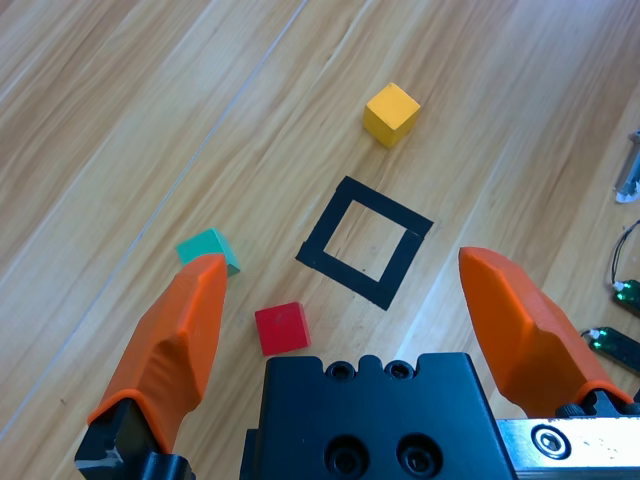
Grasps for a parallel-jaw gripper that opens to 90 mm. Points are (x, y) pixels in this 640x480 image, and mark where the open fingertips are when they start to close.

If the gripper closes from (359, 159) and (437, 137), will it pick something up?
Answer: No

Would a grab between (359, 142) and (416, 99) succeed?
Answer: Yes

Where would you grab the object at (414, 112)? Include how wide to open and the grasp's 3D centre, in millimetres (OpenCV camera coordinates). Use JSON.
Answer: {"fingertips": [[347, 121], [430, 124]], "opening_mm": 87, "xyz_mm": [74, -127, 413]}

